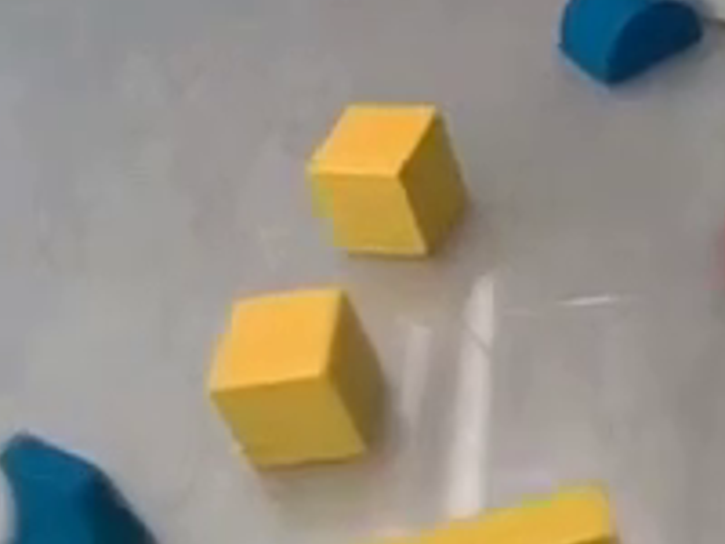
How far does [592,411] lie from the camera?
276 millimetres

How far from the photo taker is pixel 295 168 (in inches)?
15.39

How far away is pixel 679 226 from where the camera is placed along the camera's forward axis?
1.031 ft

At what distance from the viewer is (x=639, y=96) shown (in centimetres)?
36.4

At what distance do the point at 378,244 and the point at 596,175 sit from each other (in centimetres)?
6.6

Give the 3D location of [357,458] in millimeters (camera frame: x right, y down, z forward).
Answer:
(-1, 46, 289)

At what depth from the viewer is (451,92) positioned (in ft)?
1.300

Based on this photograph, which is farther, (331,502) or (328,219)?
(328,219)

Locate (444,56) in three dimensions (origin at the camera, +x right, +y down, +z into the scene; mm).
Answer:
(30, -73, 413)

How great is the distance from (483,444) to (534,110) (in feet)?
0.440

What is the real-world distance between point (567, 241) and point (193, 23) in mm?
218

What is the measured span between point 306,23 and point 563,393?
0.730 feet

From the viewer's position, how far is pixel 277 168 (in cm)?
39.4

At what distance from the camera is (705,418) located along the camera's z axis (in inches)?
10.34

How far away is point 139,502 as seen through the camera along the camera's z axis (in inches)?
11.91

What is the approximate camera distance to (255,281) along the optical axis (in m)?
0.354

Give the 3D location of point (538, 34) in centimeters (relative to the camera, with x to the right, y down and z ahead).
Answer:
(6.1, -8.0, 40.7)

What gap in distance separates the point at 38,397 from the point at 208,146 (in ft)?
0.363

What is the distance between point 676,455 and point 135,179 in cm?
22.3
